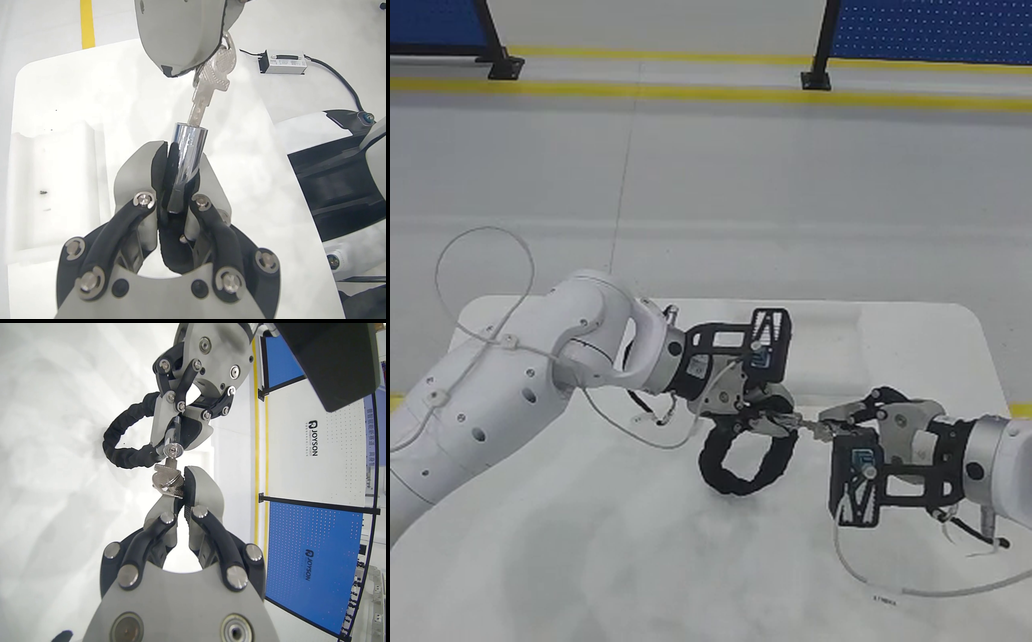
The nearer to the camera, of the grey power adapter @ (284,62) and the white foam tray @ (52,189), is the white foam tray.
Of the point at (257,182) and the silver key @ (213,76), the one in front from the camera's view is the silver key @ (213,76).
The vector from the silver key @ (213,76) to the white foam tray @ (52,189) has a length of 0.388 meters.
